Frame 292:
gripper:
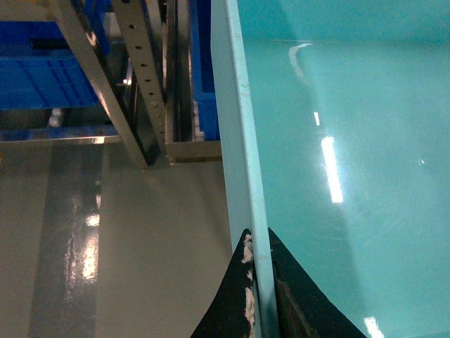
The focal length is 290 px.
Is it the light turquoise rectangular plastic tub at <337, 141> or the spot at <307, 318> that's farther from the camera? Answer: Farther: the light turquoise rectangular plastic tub at <337, 141>
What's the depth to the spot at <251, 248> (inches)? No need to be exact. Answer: Estimated at 3 inches.
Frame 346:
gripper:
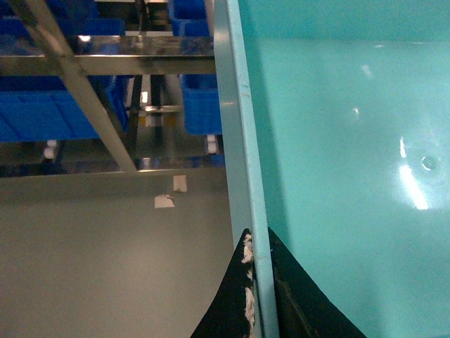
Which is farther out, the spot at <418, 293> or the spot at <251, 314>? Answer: I think the spot at <418, 293>.
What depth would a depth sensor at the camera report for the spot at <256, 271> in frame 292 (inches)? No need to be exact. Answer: The spot at <256, 271> in frame 292 sits about 3 inches away.
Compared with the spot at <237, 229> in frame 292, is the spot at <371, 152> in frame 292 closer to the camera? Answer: no
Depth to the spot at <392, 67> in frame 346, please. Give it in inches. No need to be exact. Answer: 9 inches, roughly.
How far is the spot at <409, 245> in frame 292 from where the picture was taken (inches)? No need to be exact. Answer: 7 inches, roughly.
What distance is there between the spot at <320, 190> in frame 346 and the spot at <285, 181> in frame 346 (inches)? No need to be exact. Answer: Just about 1 inch.
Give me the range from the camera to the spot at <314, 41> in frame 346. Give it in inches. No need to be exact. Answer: Around 9 inches.
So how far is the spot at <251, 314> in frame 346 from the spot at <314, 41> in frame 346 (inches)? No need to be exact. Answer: I'd say 9 inches.
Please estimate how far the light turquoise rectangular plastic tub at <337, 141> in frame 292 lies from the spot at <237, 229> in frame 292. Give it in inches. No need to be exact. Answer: I'd say 5 inches.
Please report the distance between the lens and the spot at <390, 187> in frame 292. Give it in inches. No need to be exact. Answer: Maybe 8 inches.
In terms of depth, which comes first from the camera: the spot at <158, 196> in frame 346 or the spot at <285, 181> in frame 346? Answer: Should be the spot at <285, 181> in frame 346.
